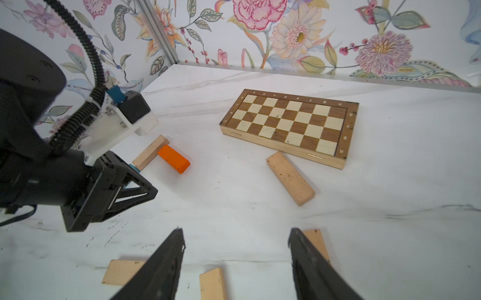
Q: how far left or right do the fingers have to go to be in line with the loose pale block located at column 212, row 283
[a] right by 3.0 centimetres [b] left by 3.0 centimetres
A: b
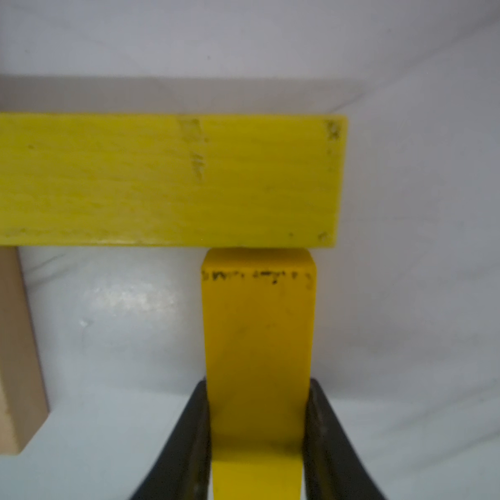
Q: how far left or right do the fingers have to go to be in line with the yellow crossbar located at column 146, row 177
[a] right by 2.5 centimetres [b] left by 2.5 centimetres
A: b
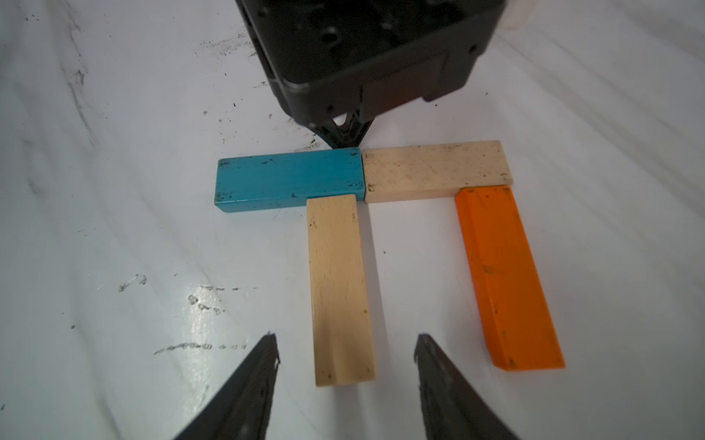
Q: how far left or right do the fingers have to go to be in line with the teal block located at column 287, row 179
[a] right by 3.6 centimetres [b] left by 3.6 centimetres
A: b
